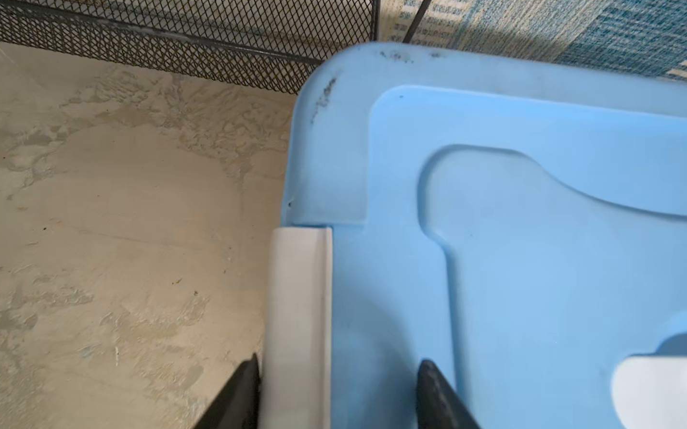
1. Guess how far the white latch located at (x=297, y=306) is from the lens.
9.1 centimeters
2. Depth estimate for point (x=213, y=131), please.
29.2 centimeters
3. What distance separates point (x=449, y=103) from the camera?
12.6 centimeters
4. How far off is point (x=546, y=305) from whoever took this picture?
11.2 centimeters
